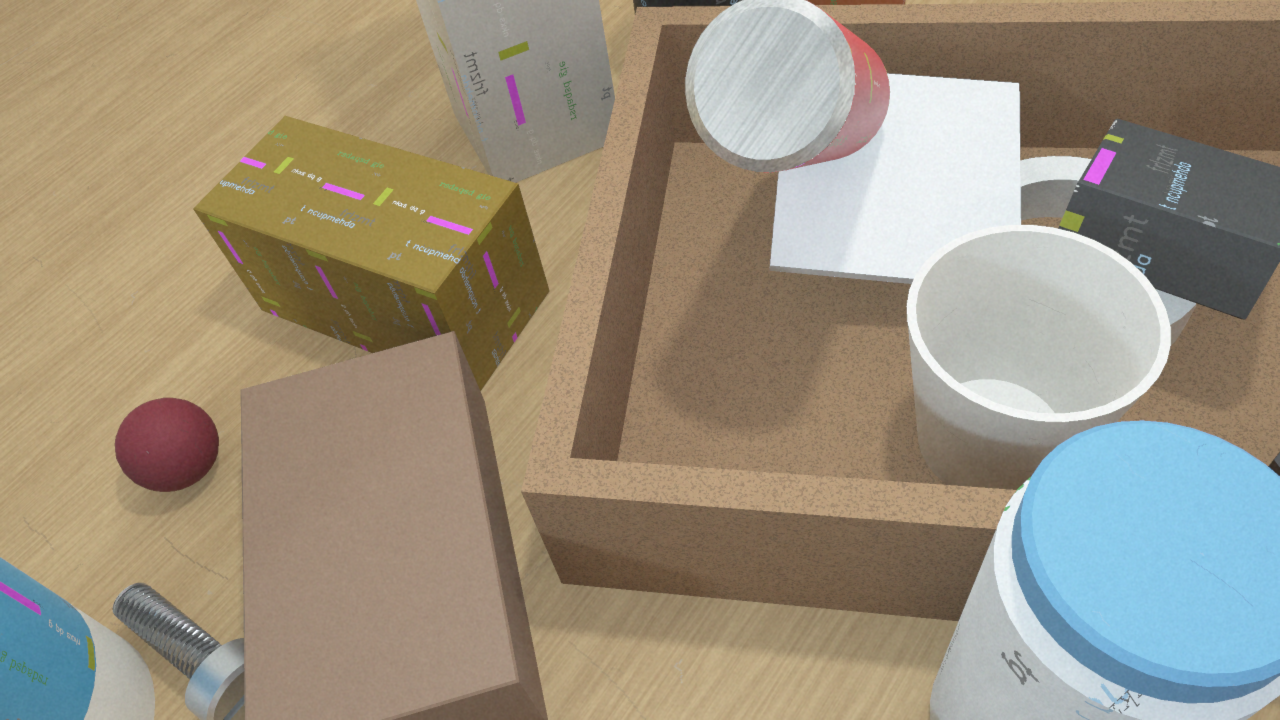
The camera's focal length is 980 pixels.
What's the camera's distance to the surface at (x=732, y=531)? Use cm.
around 32.0cm
The surface at (x=1024, y=257) and the can at (x=784, y=86): distance? Use cm.
around 12.3cm
What distance separates the surface at (x=1239, y=435) from the surface at (x=732, y=531)? Use cm.
around 21.3cm
Tell me the distance from the camera to the box at (x=1182, y=215). Use cm.
around 34.4cm
Between the can at (x=784, y=86) and the surface at (x=1001, y=215), what's closest to the camera?
the can at (x=784, y=86)
Judge whether the ball at (x=166, y=444) lies more than 30cm away from the camera. Reply YES or NO.
YES
nearer the camera? the surface at (x=246, y=127) or the surface at (x=1024, y=257)
the surface at (x=1024, y=257)
